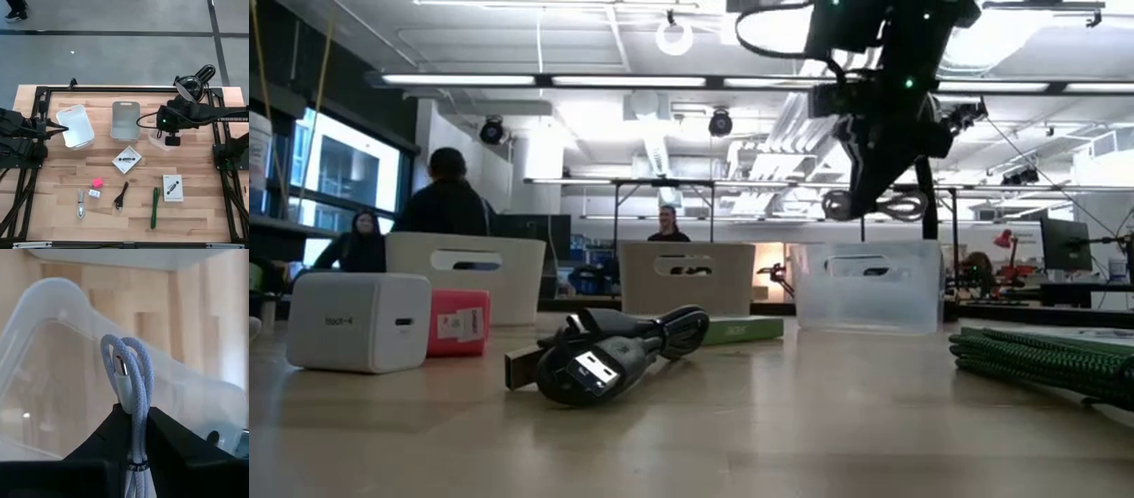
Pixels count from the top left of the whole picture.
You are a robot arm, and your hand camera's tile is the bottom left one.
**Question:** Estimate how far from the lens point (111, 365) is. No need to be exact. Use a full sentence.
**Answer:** Point (111, 365) sits 10cm from the camera.

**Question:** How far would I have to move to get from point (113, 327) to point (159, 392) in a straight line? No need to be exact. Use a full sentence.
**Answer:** The Euclidean distance from point (113, 327) to point (159, 392) measures 9cm.

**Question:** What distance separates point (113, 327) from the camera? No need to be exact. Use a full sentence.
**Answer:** The distance from the camera to point (113, 327) is 23cm.

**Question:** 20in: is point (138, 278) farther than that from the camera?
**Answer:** No.

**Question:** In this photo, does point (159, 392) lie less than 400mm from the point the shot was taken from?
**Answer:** Yes.

